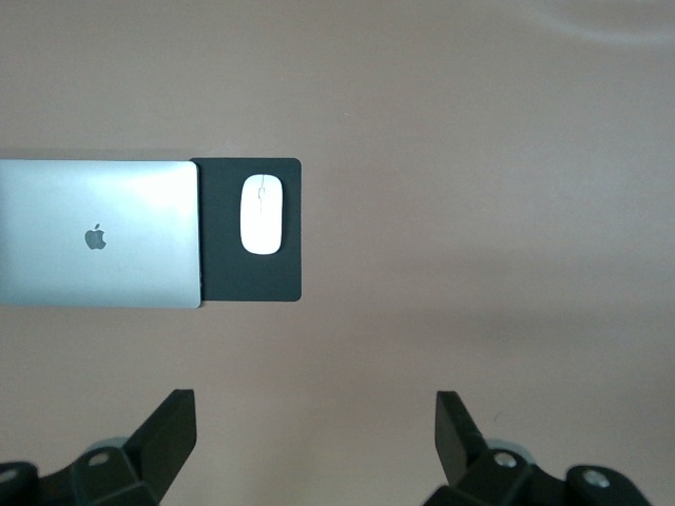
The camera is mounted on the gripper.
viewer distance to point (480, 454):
0.112 m
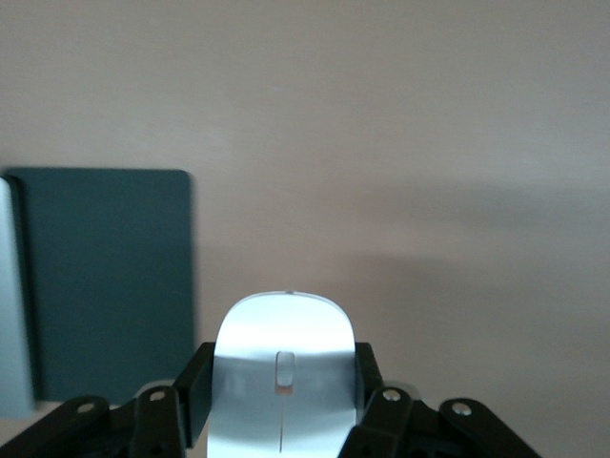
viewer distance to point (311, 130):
0.278 m
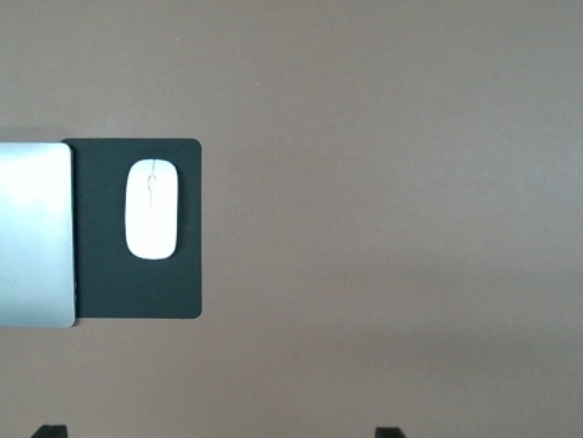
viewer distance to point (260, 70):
0.596 m
